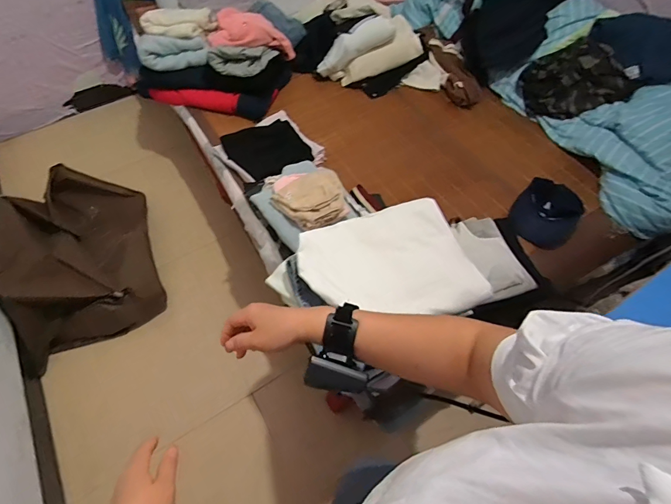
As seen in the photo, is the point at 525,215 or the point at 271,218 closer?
the point at 271,218

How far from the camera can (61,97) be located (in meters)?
1.750

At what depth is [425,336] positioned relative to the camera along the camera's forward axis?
0.416 metres

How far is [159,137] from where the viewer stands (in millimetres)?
1908

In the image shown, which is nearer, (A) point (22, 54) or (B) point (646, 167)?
(B) point (646, 167)

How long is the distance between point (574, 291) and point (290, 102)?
1.141 meters

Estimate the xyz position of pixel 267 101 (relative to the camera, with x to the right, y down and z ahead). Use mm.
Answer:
(-261, -568, 1362)

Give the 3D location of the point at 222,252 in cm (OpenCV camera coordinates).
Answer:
(-47.9, 0.0, 154.3)

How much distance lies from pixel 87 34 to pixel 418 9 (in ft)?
5.082

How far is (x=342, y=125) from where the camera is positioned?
1.381 metres

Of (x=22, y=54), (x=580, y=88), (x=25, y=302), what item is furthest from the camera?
(x=22, y=54)

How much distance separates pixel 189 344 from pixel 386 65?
1323 mm

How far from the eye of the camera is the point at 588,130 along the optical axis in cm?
133.0

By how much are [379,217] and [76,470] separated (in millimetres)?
1276

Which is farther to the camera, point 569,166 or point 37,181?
point 37,181

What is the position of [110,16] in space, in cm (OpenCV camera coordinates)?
(-105.8, -111.1, 159.0)

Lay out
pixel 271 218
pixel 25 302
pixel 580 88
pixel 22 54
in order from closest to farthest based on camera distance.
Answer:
1. pixel 271 218
2. pixel 25 302
3. pixel 580 88
4. pixel 22 54

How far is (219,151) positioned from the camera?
1.221 m

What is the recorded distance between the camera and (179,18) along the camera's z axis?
125.9 cm

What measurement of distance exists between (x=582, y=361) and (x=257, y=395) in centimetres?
119.1

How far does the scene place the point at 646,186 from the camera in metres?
1.224

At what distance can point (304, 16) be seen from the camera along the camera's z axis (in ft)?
5.085

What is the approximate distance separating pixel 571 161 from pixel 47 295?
182.0 cm
